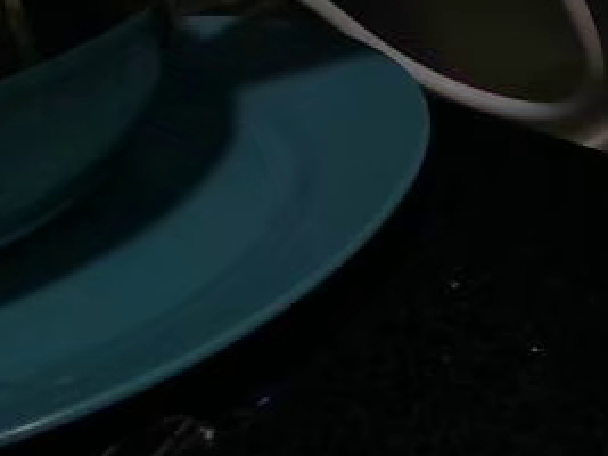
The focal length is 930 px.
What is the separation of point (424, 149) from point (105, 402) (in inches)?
3.85

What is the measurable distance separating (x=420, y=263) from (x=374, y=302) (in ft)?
0.050

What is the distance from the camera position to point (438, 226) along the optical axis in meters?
0.199

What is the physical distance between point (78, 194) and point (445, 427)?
4.40 inches

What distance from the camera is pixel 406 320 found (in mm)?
172

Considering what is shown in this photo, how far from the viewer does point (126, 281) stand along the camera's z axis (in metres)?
0.197

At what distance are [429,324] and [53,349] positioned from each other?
7.1cm

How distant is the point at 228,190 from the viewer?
8.76 inches

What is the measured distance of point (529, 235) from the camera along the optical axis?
19.1 centimetres

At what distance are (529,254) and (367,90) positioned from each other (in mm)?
75

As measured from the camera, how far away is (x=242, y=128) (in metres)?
0.245

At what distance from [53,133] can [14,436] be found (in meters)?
0.078

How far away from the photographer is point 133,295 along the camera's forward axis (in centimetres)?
19.2

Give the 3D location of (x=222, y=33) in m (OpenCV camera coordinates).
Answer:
(-0.024, -0.058, 0.285)

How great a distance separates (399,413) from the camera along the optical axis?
15.1 cm

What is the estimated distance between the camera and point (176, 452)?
9.5 cm

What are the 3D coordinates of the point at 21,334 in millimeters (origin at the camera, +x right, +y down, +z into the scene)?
(-54, 21, 186)

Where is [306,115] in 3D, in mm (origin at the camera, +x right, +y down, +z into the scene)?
(1, -28, 239)
